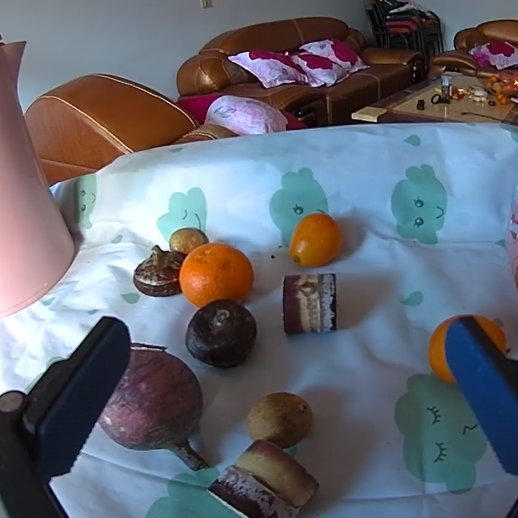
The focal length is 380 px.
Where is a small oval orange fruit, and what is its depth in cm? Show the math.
Pixel: (314, 239)
Edges: (290, 240), (343, 240)
Apparent size = 343 − 290 = 53 px
True size ≈ 3.6 cm
Depth = focal length × true size / apparent size = 380 × 3.6 / 53 = 25.8 cm
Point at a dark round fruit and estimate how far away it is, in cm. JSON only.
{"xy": [221, 332], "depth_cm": 19.1}
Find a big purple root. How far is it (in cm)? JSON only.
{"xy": [154, 399], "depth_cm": 13.3}
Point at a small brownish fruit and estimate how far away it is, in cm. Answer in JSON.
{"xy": [280, 419], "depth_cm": 14.2}
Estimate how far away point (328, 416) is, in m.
0.160
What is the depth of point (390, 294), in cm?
22.9
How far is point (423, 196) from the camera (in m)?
0.276
